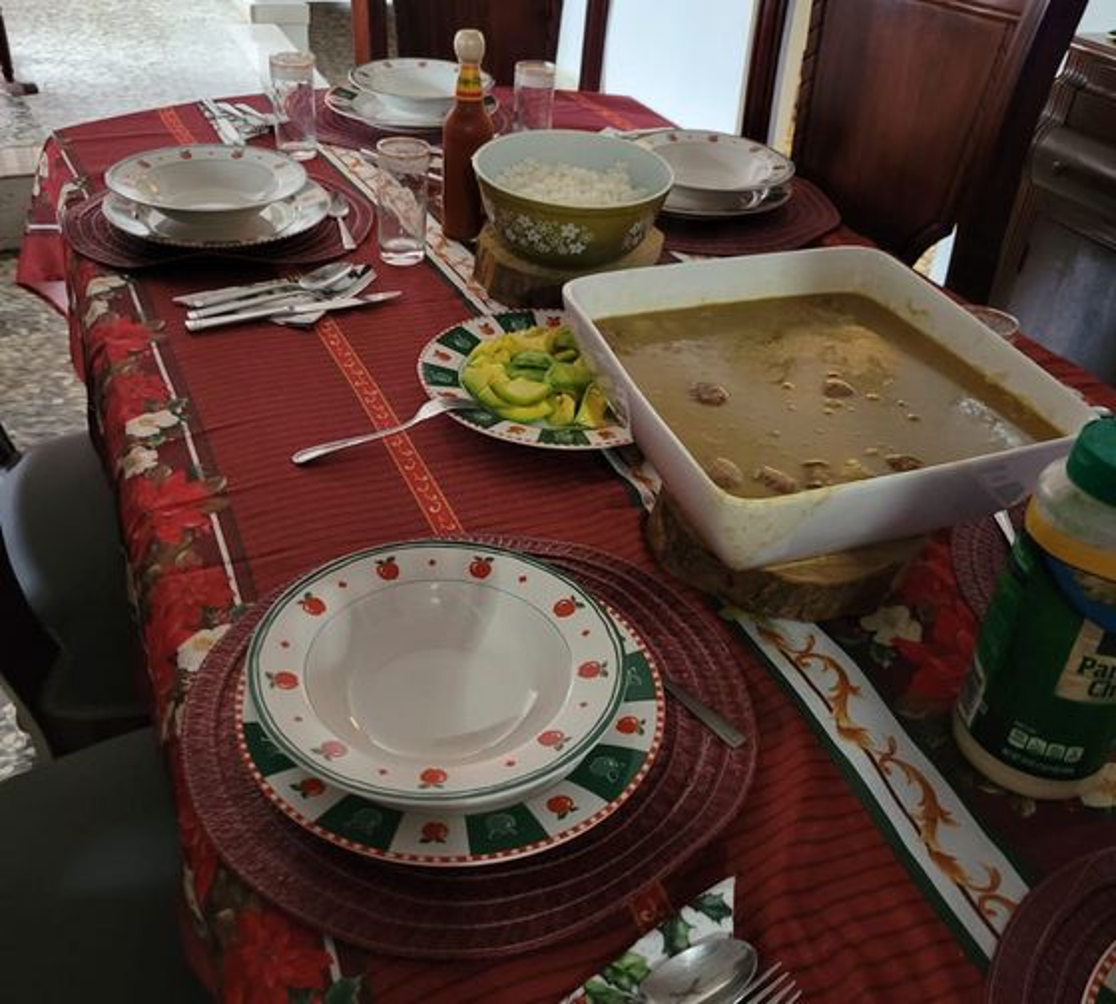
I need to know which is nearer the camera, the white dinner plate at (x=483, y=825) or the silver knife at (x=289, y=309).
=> The white dinner plate.
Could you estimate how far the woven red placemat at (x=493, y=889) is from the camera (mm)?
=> 1015 millimetres.
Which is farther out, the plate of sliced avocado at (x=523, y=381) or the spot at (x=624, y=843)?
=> The plate of sliced avocado at (x=523, y=381).
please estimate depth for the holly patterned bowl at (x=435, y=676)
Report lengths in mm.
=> 1115 millimetres.
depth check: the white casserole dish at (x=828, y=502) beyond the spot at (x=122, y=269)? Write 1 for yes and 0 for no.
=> 0
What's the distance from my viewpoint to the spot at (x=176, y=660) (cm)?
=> 118.2 centimetres.
